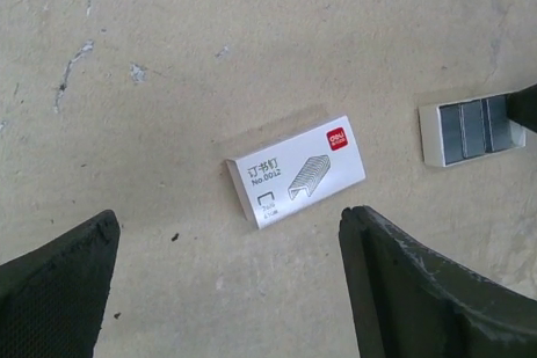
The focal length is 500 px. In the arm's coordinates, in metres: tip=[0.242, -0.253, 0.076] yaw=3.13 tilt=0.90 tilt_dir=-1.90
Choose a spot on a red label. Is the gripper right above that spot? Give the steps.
Red label: at (336, 136)
Where the gripper would land: (187, 194)
Error right in the picture: about 0.061 m
Error up in the picture: about 0.025 m
Picture right, in the arm's axes = (cos(yaw), sin(yaw)) = (cos(3.13), sin(3.13)) = (-1.000, 0.012)
Picture up, in the arm's axes = (-sin(yaw), cos(yaw)) = (-0.012, -1.000)
Move = error right * picture right + error up * picture up = 0.061 * (-1.000, 0.012) + 0.025 * (-0.012, -1.000) = (-0.061, -0.024) m
New position = tip + move = (0.242, -0.253) + (-0.061, -0.024) = (0.181, -0.277) m
Distance to move = sqrt((-0.061)^2 + (-0.024)^2) = 0.066 m
Lined up (within 0.02 m)? 0.066 >= 0.02, so no
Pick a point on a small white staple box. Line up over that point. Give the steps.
Small white staple box: at (298, 170)
Where the gripper would land: (187, 194)
Error right in the picture: about 0.043 m
Error up in the picture: about 0.010 m
Picture right, in the arm's axes = (cos(yaw), sin(yaw)) = (cos(3.13), sin(3.13)) = (-1.000, 0.012)
Picture up, in the arm's axes = (-sin(yaw), cos(yaw)) = (-0.012, -1.000)
Move = error right * picture right + error up * picture up = 0.043 * (-1.000, 0.012) + 0.010 * (-0.012, -1.000) = (-0.043, -0.009) m
New position = tip + move = (0.242, -0.253) + (-0.043, -0.009) = (0.199, -0.262) m
Distance to move = sqrt((-0.043)^2 + (-0.009)^2) = 0.044 m
Lined up already (within 0.02 m)? 0.044 >= 0.02, so no
